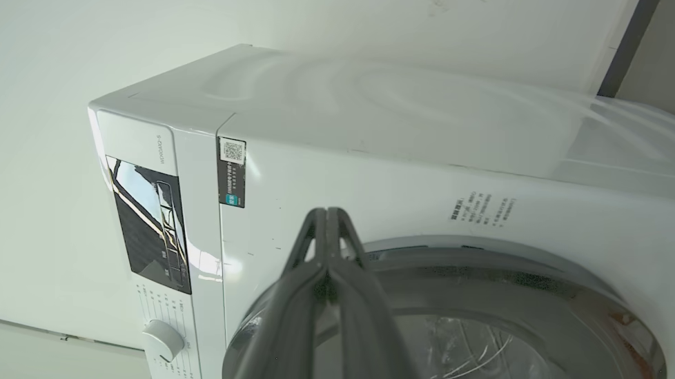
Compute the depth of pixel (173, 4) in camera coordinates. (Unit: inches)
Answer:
30
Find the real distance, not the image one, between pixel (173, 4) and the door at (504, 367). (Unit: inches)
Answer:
37
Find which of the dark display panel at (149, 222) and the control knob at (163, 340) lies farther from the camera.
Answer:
control knob
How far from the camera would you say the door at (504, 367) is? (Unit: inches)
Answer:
18
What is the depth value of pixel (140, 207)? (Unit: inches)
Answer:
13
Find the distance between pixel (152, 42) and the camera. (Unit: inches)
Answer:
30
